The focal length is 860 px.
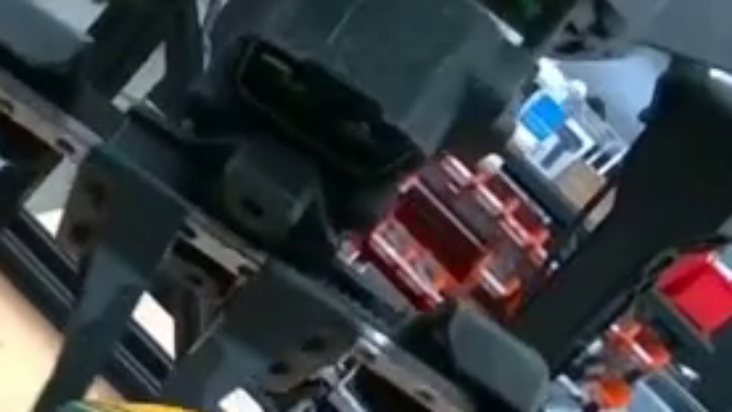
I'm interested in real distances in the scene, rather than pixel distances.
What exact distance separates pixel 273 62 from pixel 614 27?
6.34 inches

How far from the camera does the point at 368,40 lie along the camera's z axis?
7.42 inches

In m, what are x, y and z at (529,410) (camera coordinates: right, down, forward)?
(0.040, 0.052, 0.224)

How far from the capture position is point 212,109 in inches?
8.64

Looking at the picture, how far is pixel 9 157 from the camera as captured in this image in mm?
247

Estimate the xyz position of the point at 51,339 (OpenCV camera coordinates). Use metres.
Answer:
(-0.221, 0.093, 0.571)

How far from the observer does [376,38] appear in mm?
189

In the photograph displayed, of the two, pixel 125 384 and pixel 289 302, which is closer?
pixel 289 302

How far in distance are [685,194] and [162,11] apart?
0.333 m

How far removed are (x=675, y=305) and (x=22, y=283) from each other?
185.3 centimetres

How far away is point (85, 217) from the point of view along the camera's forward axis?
0.220m

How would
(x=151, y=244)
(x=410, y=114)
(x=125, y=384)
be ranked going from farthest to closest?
(x=125, y=384)
(x=151, y=244)
(x=410, y=114)

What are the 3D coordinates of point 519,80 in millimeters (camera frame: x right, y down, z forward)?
(31, -26, 194)

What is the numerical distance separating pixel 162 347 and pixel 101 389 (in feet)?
0.260

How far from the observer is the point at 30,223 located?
64.2 cm

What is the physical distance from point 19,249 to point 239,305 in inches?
17.62

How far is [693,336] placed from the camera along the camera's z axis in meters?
2.175

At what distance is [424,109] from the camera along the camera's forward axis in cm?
18.9

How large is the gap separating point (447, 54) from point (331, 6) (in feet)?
0.086

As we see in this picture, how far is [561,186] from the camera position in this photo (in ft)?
7.128

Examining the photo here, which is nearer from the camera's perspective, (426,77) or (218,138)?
(426,77)

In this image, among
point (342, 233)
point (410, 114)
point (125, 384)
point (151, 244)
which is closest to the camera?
point (410, 114)
